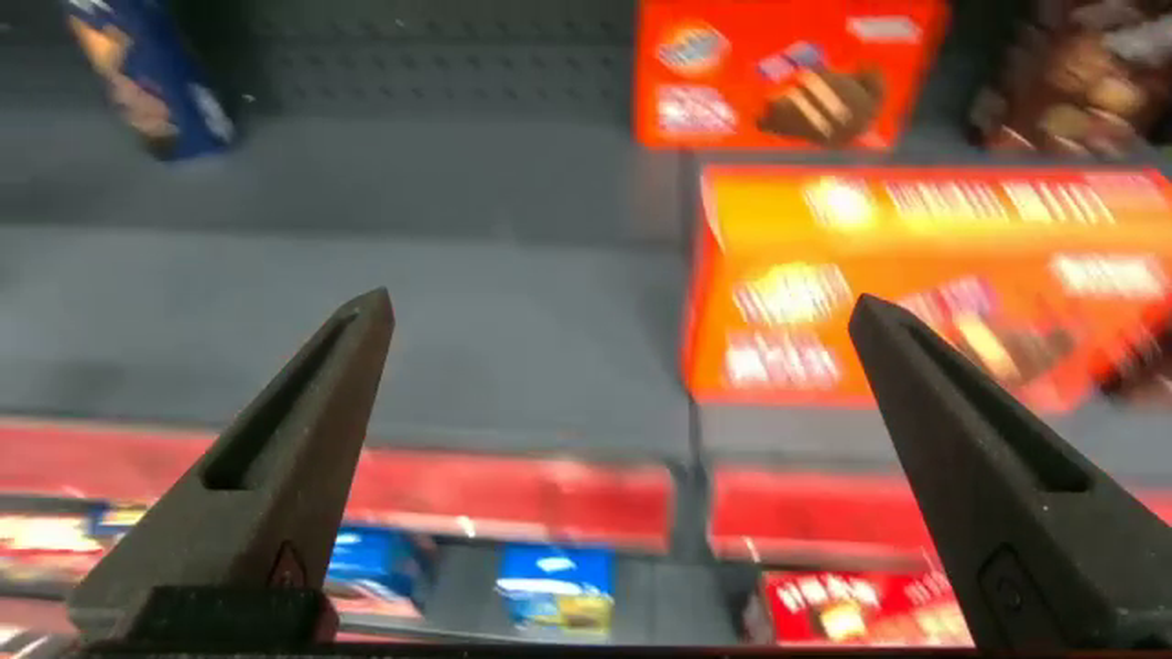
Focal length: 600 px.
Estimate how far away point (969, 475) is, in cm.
8.6
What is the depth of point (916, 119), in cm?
44.0
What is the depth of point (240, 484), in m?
0.079
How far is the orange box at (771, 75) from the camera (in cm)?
38.9
